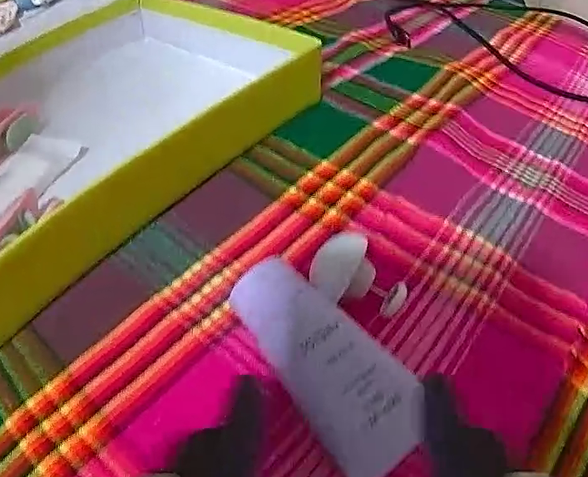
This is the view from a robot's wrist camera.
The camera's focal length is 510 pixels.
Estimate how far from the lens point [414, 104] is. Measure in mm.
~262mm
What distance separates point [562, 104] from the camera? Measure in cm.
~27.5cm
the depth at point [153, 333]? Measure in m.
~0.163m
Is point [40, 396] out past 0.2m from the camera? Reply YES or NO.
NO
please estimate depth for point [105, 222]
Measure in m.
~0.175m
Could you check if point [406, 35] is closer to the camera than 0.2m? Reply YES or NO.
NO
